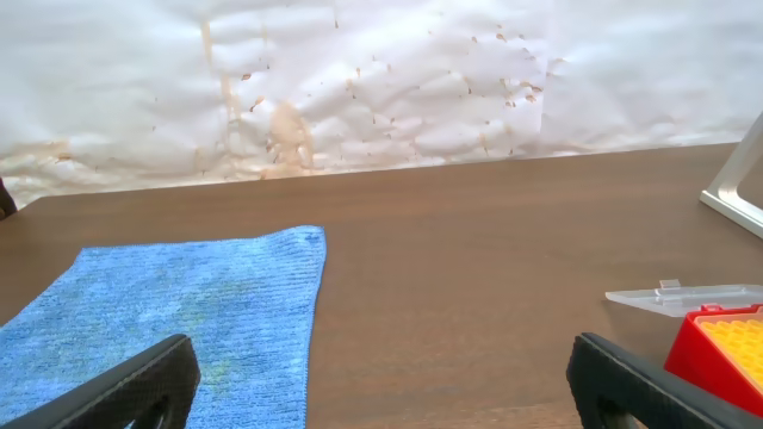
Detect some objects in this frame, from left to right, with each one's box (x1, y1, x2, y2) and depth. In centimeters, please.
- blue cloth: [0, 226, 327, 429]; 35.7 cm
- red plastic box: [664, 304, 763, 417]; 23.9 cm
- white metal stand: [700, 114, 763, 238]; 44.2 cm

